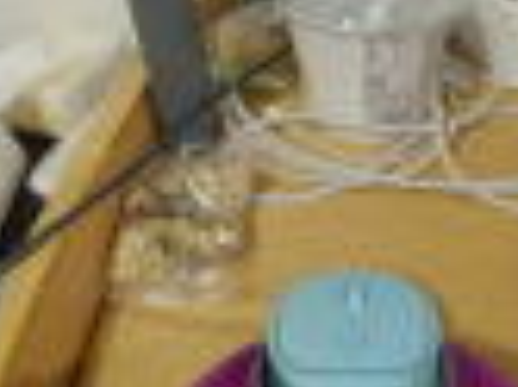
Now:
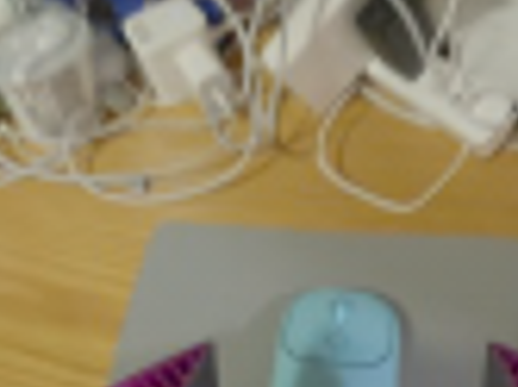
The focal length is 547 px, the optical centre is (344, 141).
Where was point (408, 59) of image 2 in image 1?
out of view
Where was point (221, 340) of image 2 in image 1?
out of view
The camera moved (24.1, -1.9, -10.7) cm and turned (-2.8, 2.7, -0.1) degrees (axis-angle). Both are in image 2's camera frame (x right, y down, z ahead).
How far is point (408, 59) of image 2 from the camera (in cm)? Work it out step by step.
Match in image 1: out of view, so can't triangulate
Depth by eye ~ 39.5 cm
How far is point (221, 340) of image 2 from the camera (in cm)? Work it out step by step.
Match in image 1: out of view, so can't triangulate
Depth by eye ~ 29.4 cm
